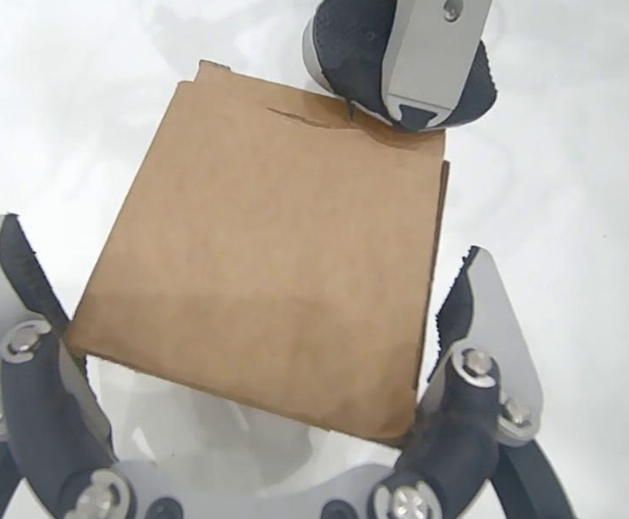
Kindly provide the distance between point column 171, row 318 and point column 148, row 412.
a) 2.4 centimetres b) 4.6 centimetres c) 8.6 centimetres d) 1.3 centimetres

c) 8.6 centimetres

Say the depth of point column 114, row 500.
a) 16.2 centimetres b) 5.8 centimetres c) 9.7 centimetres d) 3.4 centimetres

b) 5.8 centimetres

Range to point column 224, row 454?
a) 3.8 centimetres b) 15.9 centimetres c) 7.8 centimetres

b) 15.9 centimetres

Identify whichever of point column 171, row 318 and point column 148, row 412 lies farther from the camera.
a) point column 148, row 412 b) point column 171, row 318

a) point column 148, row 412

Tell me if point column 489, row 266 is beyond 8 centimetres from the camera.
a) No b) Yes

b) Yes

